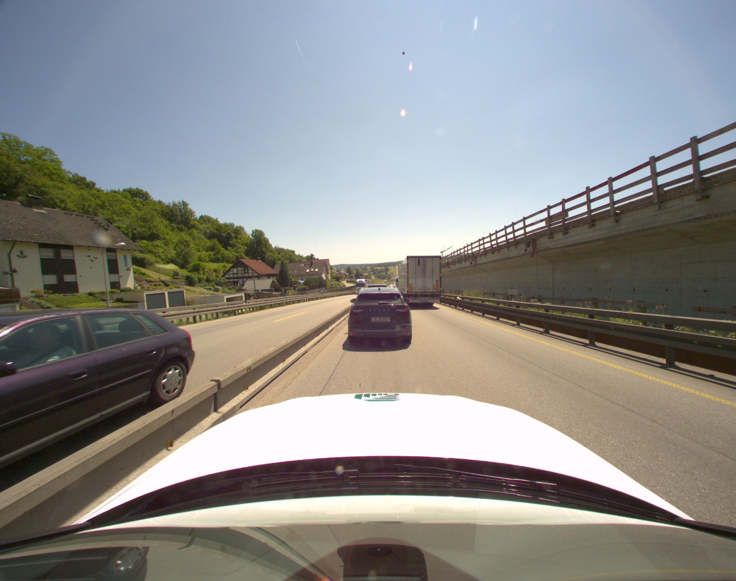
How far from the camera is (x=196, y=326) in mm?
4684

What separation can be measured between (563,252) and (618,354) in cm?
930

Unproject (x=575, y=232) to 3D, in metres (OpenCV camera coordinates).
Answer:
(9.20, -2.54, 12.53)

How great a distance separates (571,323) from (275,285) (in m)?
63.3

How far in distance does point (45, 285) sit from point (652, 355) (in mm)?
47201

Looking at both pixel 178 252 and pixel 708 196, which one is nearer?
pixel 708 196

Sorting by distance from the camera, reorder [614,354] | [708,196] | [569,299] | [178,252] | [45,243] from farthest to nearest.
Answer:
[178,252] → [45,243] → [569,299] → [708,196] → [614,354]

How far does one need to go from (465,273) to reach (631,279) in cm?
2091

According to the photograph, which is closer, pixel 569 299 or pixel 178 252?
pixel 569 299

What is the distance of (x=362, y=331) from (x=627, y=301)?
9452 mm

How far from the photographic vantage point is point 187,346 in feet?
13.6

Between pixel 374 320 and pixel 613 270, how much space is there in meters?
11.4

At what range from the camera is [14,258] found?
1060 inches

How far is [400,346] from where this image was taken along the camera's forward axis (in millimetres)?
7287

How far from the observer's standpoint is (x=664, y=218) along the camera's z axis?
28.4 ft

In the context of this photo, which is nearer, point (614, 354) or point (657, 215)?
point (614, 354)

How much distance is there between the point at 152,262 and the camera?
57.9 metres

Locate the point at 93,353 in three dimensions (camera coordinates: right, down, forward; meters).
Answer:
(-2.96, 0.67, 2.91)

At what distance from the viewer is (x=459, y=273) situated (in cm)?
3390

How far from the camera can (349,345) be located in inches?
294

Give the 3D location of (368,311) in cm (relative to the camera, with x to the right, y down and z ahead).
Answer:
(-11, 57, 708)

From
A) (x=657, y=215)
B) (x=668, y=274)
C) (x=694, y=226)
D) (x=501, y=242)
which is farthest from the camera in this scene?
(x=501, y=242)

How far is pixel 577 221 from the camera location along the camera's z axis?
12375 millimetres
